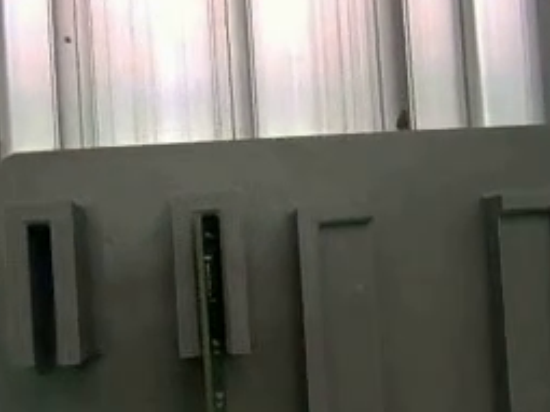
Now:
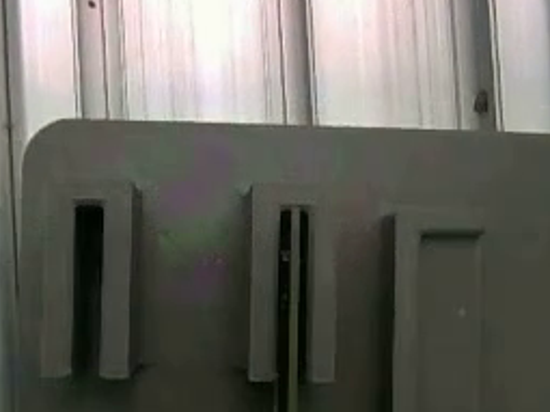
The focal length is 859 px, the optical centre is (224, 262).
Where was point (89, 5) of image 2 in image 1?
[65, 40]
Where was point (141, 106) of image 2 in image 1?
[108, 123]
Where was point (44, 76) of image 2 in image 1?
[26, 100]
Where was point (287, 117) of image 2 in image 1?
[235, 132]
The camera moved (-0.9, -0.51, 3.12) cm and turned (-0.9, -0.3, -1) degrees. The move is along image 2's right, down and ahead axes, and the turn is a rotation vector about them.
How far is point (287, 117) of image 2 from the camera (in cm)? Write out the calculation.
Same point in image 1: (235, 132)
Lens distortion: small
Without the rotation = (235, 132) rotated by (0.9, 0.3, 1) degrees = (242, 118)
Parallax in x = 242 - 287 = -45 px
Pixels from centre = 242 - 224 = 18 px
Depth = (focal length * move right - pixels from centre * move ahead) / parallax = (859 * (-0.9) - 18 * 3.12) / (-45) = (-773.1 - 56.16) / (-45) = -829.26 / (-45) = 18.4 cm
